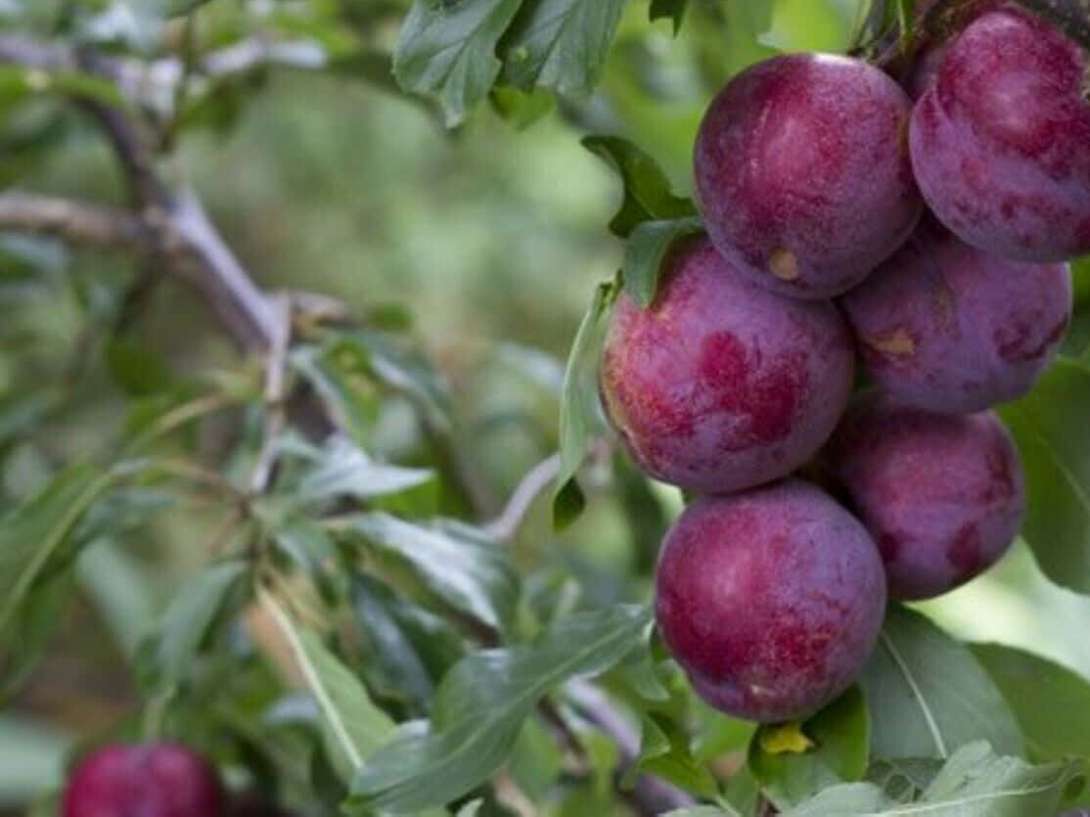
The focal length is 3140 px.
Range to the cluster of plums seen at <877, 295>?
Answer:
roughly 65 centimetres
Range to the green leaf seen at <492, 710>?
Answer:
roughly 69 centimetres
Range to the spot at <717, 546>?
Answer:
roughly 64 centimetres
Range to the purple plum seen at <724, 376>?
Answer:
roughly 63 centimetres
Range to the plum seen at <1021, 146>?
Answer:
roughly 59 centimetres
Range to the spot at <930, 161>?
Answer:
roughly 60 centimetres
